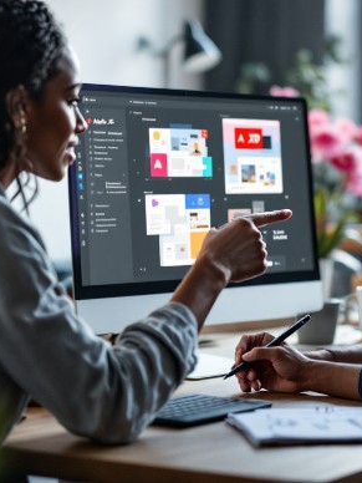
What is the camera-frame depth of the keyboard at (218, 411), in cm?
136.2
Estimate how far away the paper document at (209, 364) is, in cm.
175.0
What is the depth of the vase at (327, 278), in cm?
249.2
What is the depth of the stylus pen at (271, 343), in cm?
157.1
